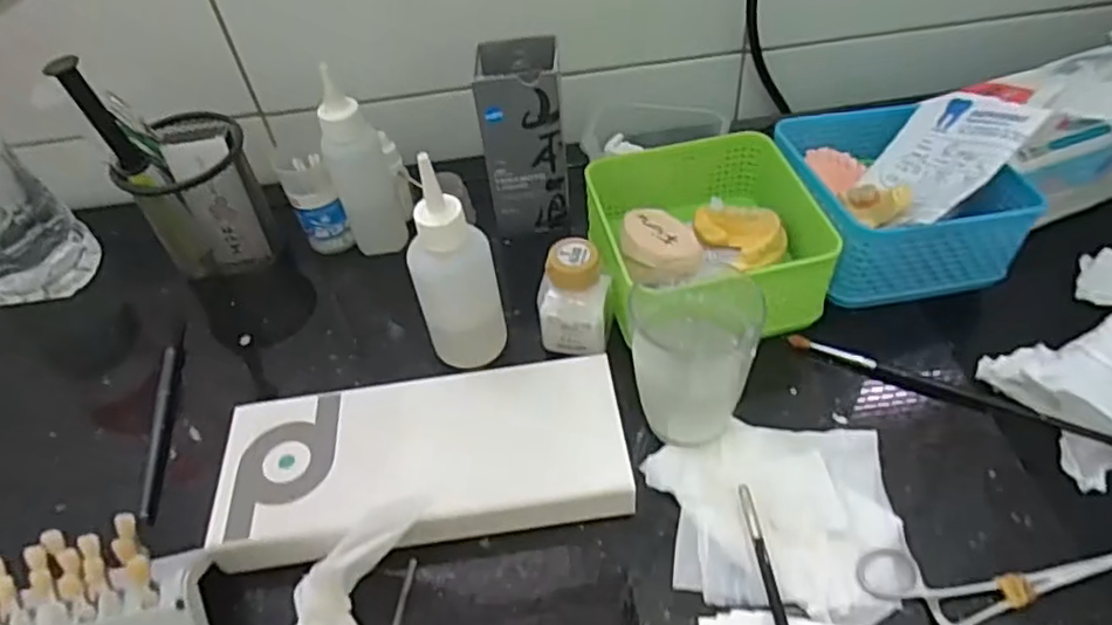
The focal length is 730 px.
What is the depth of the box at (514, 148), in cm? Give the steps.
Edge pixels: (510, 38), (527, 234)
Physical size ≈ 14.2 cm
Size in pixels = sqrt((527 - 510)^2 + (234 - 38)^2) = 197 px
Distance = focal length * physical size / size in pixels = 730 * 14.2 / 197 = 52.6 cm
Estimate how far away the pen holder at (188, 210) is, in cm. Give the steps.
Edge pixels: (166, 116), (224, 275)
Physical size ≈ 12.4 cm
Size in pixels = sqrt((224 - 166)^2 + (275 - 116)^2) = 169 px
Distance = focal length * physical size / size in pixels = 730 * 12.4 / 169 = 53.6 cm
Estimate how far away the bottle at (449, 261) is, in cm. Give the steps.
Edge pixels: (418, 153), (484, 366)
Physical size ≈ 12.8 cm
Size in pixels = sqrt((484 - 418)^2 + (366 - 153)^2) = 223 px
Distance = focal length * physical size / size in pixels = 730 * 12.8 / 223 = 41.9 cm
